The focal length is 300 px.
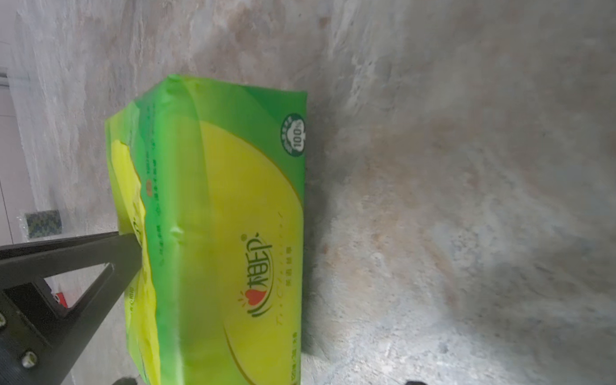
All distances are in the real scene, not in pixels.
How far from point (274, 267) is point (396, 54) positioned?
3.56 inches

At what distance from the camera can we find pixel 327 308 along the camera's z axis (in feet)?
0.495

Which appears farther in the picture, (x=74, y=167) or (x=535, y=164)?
(x=74, y=167)

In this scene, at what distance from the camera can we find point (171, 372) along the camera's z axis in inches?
4.11

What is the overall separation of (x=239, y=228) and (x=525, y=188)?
0.094 metres

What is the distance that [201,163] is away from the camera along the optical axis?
101mm

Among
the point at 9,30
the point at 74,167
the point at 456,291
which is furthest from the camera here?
the point at 9,30

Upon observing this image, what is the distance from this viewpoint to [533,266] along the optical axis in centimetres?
10.4

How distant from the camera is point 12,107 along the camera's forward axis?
0.621 m

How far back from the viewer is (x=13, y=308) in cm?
11.5

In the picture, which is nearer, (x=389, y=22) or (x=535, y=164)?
(x=535, y=164)

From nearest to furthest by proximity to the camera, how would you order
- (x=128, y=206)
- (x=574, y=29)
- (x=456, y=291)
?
(x=574, y=29)
(x=456, y=291)
(x=128, y=206)

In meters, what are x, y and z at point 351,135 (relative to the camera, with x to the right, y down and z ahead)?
(0.018, -0.022, 0.136)

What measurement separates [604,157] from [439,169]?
40 millimetres

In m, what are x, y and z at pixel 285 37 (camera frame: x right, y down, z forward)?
(-0.012, -0.069, 0.152)

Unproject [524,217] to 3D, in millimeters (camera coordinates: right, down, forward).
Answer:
(67, 8, 104)

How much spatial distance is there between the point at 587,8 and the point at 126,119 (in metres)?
0.158

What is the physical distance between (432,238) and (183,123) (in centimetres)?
9.9

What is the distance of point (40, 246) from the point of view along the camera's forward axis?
0.435 ft

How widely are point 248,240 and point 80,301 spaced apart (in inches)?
4.03

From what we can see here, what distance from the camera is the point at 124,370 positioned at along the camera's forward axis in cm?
34.9

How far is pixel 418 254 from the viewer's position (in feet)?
0.406

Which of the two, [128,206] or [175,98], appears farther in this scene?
[128,206]
